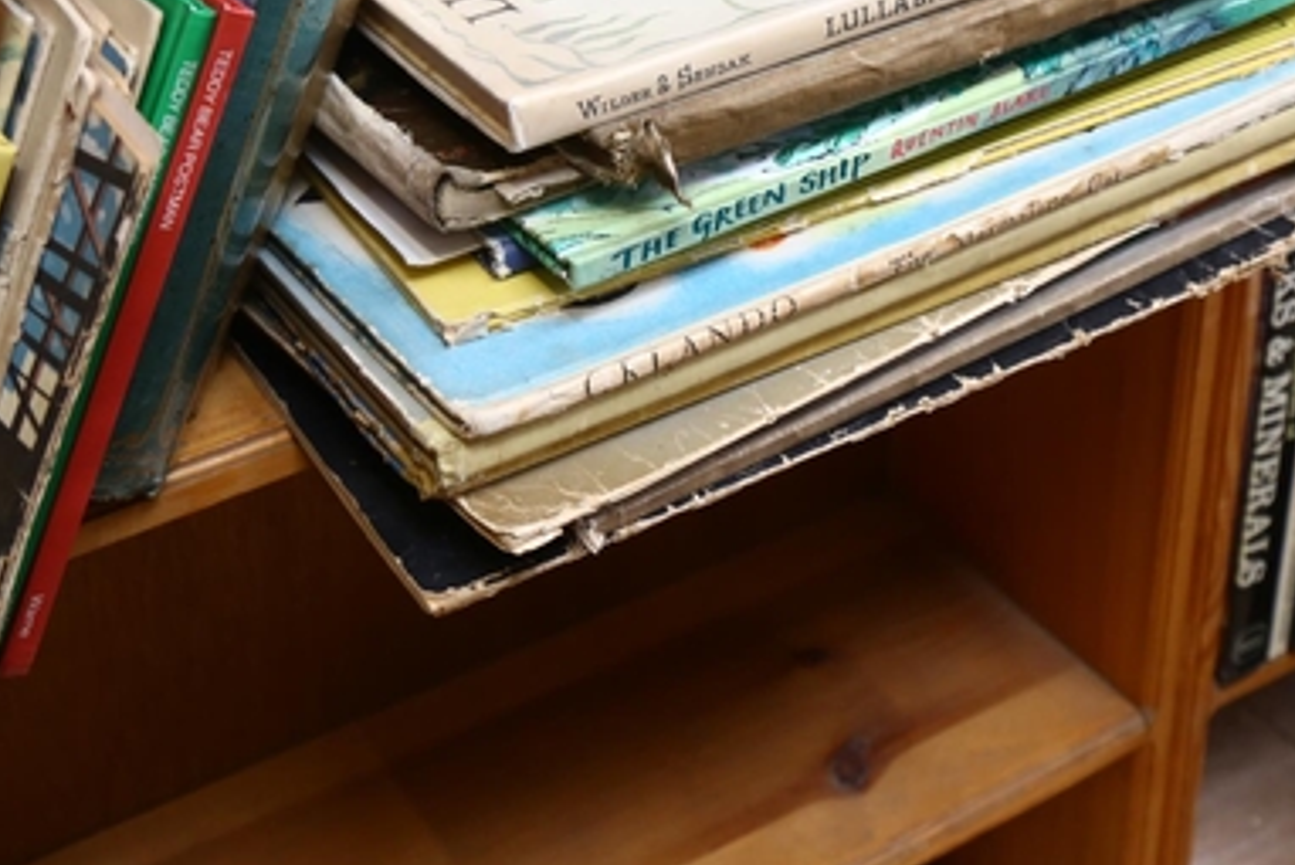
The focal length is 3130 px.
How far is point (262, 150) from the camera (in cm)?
95.2
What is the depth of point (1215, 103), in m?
1.065
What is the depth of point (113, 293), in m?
0.897
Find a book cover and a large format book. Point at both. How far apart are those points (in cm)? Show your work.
Book cover: pixel (805, 259), depth ≈ 100.0 cm
Large format book: pixel (754, 412), depth ≈ 99.9 cm
Difference across the image ≈ 5.1 cm
Depth difference = 100.0 - 99.9 = 0.1 cm
Distance = √(difference across the image² + depth difference²) = √(5.1² + 0.1²) = 5.1 cm
